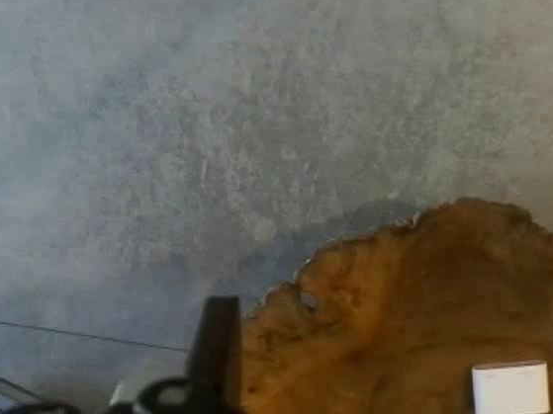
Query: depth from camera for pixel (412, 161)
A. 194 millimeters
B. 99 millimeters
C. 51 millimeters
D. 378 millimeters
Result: D.
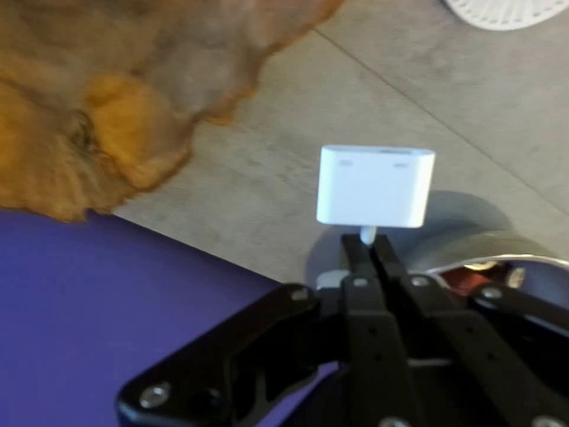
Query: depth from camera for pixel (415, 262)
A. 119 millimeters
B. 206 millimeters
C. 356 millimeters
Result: C.
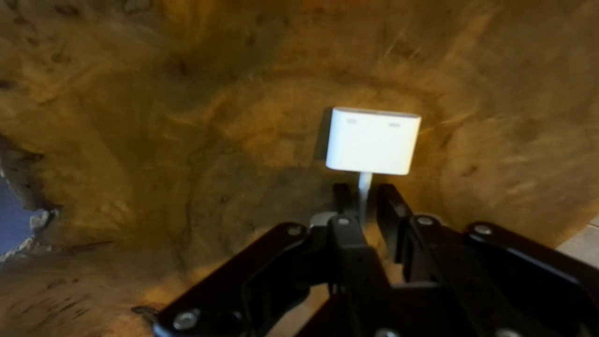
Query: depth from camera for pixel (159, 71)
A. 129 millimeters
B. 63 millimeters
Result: A.
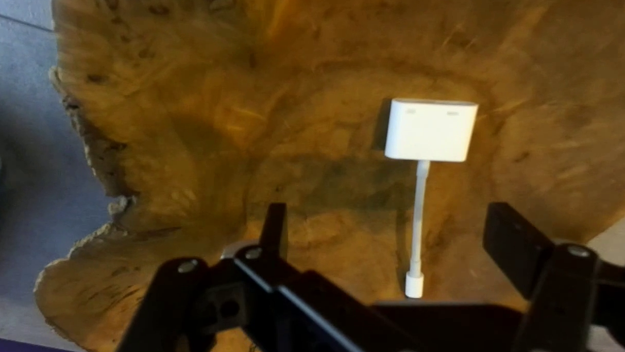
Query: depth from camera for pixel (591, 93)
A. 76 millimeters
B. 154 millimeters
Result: B.
